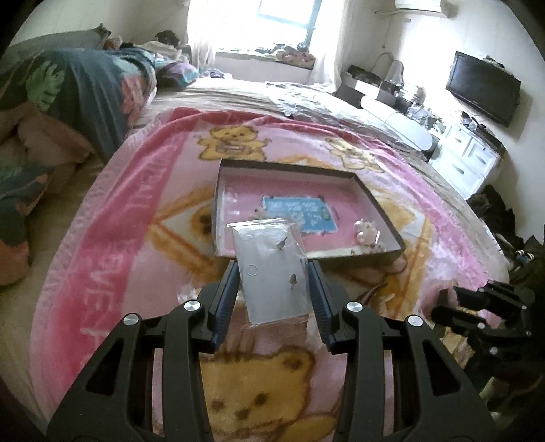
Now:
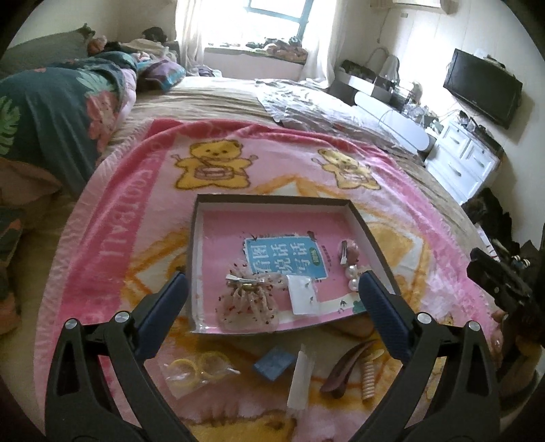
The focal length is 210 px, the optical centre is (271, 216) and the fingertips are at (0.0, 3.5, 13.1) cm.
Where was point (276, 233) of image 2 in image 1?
[290, 194]
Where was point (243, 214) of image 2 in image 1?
[260, 179]
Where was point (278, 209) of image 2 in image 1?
[292, 177]
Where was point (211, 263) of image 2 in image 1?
[232, 213]
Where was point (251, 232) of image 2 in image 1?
[269, 192]
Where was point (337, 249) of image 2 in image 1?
[345, 211]
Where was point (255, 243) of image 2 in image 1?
[272, 200]
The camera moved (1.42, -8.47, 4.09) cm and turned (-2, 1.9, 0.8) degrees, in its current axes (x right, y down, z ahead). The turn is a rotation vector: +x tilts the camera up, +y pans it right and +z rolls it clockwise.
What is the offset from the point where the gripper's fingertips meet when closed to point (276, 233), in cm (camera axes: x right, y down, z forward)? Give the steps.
Match in image 1: (290, 194)
Lens distortion: small
Without the rotation = (290, 194) rotated by (2, -1.9, -0.8) degrees = (283, 186)
Shift in y = 186 - 233 = -47 px
Pixels from centre = 186 - 216 = -30 px
Depth = (focal length · move down - pixels from centre · move ahead) / shift = (210 · (-8.47) - (-30) · 4.09) / (-47) = (-1778.7 - (-122.7)) / (-47) = -1656 / (-47) = 35.2 cm
Right of the camera ≈ 0.7 cm
Down from the camera ≈ 2.7 cm
Offset = (right, down, depth) - fingertips = (0.7, 2.7, 35.2) - (0.0, 3.5, 13.1) = (0.7, -0.8, 22.1) cm
If I closed now, would that point be between the fingertips? no
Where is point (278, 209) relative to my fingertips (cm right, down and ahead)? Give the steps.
Match in image 1: (292, 177)
Lens distortion: small
Without the rotation = (292, 177) rotated by (2, -1.9, -0.8) degrees = (285, 169)
Shift in y = 169 - 209 = -40 px
Pixels from centre = 169 - 216 = -47 px
Depth = (focal length · move down - pixels from centre · move ahead) / shift = (210 · (-8.47) - (-47) · 4.09) / (-40) = (-1778.7 - (-192.23)) / (-40) = -1586.47 / (-40) = 39.7 cm
Right of the camera = (x - centre x) · depth / focal length = (278 - 271) · 39.7 / 210 = 1.3 cm
Down from the camera = (y - centre y) · depth / focal length = (209 - 216) · 39.7 / 210 = -1.3 cm
Offset = (right, down, depth) - fingertips = (1.3, -1.3, 39.7) - (0.0, 3.5, 13.1) = (1.3, -4.8, 26.6) cm
If I closed now, would that point be between the fingertips? no
